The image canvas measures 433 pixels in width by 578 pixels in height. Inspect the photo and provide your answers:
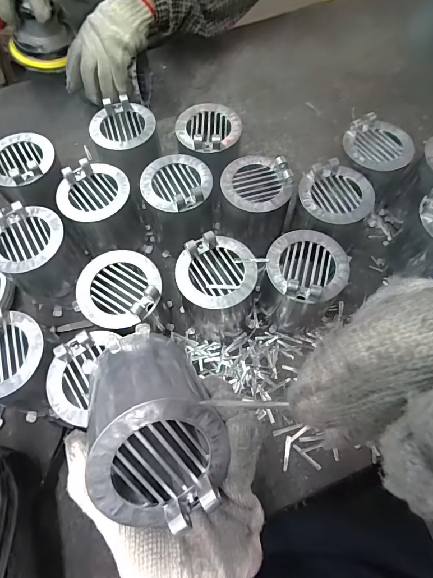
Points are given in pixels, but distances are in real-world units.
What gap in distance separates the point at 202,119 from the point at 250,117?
0.185 metres

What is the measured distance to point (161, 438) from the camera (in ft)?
0.707

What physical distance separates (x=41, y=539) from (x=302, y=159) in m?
0.599

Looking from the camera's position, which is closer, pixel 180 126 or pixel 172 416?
pixel 172 416

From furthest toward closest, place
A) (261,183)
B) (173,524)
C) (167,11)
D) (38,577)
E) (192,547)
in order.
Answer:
(167,11) > (261,183) > (38,577) > (192,547) > (173,524)

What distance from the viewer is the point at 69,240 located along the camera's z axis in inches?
16.44

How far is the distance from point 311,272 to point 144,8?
48.3 centimetres

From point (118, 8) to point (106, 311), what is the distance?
0.470 meters

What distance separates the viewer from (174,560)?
0.220 metres

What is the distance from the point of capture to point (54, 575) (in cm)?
34.3

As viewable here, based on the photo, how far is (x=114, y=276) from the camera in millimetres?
379

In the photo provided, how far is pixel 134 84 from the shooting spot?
22.66 inches

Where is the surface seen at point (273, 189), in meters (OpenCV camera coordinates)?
(0.069, -0.120, 0.428)

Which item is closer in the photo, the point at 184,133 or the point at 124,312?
the point at 124,312

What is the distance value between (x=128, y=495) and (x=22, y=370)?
0.187 m

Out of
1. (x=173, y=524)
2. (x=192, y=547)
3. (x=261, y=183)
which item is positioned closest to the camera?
(x=173, y=524)

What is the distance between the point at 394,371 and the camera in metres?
0.092

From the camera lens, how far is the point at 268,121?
62.8 centimetres

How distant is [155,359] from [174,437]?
80 millimetres

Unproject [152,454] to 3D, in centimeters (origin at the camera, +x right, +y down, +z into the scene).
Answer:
(-3.9, 10.1, 21.6)

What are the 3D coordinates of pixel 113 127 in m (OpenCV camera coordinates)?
(-0.138, -0.216, 0.472)

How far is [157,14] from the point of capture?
1.792 ft

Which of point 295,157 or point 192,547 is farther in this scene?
point 295,157
